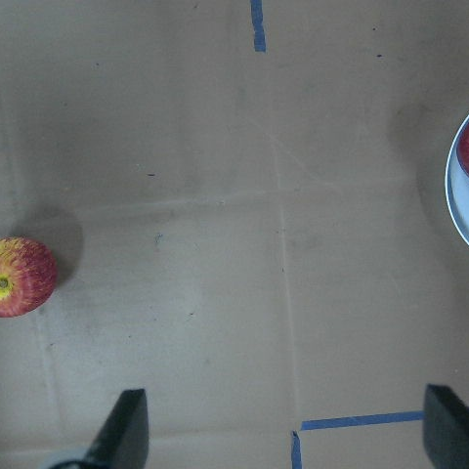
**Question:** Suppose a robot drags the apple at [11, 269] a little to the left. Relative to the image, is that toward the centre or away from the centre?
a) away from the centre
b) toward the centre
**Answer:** a

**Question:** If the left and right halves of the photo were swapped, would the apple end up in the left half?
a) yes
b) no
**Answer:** b

